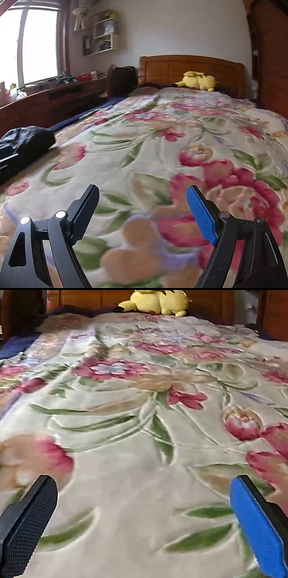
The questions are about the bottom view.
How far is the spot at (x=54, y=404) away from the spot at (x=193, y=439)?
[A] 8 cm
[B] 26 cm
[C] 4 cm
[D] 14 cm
B
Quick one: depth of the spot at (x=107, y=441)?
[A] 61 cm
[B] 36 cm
B
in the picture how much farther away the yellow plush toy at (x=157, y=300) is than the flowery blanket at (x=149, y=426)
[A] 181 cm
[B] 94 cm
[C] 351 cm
B
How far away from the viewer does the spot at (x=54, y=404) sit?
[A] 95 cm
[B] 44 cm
B
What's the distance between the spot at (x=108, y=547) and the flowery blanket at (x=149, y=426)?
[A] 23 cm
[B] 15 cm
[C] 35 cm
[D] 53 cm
A
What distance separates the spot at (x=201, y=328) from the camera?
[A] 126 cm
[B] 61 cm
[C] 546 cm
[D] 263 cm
A
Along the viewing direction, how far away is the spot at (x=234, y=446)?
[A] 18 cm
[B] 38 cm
B
